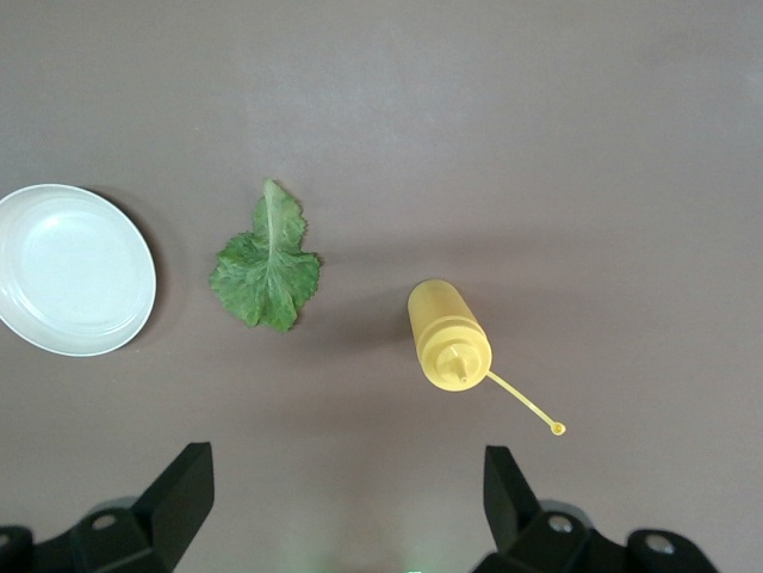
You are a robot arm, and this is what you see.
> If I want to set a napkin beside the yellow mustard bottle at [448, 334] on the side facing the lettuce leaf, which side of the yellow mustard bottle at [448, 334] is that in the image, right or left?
left
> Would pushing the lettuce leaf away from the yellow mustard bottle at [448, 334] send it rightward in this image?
no
